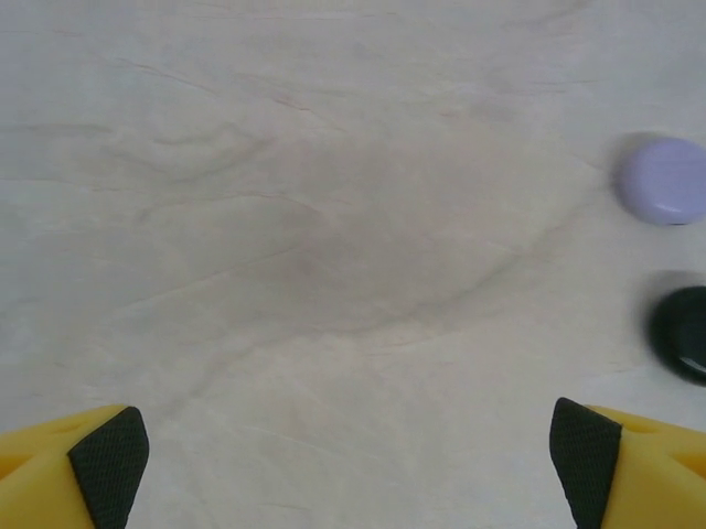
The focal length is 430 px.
What depth would a depth sensor at the camera report for the black disc at x=683, y=333? [centimeters] A rough figure will do.
21
Depth ordering question: point x=280, y=162 in front of point x=220, y=389 relative to the camera?
nope
Is it point x=170, y=53 or point x=546, y=389 that's farther from the camera?
point x=170, y=53
So is point x=424, y=163 further from the camera than 37 cm, would you say?
nope
Guess how far the lavender disc at x=663, y=181 is from the lens. [centimeters] A rough figure will do.
23
